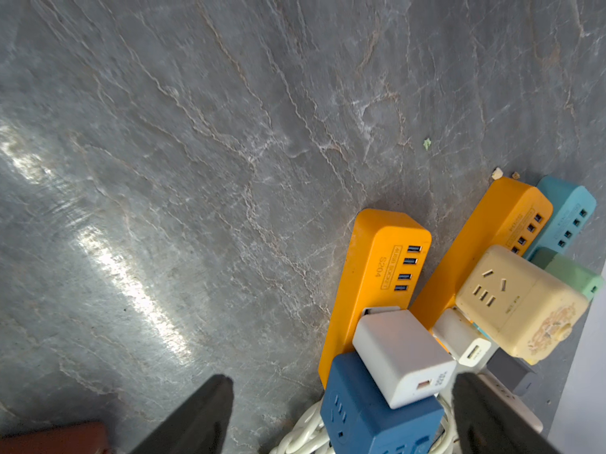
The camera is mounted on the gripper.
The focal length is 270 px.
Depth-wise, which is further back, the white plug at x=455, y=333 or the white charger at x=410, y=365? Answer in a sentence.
It would be the white plug.
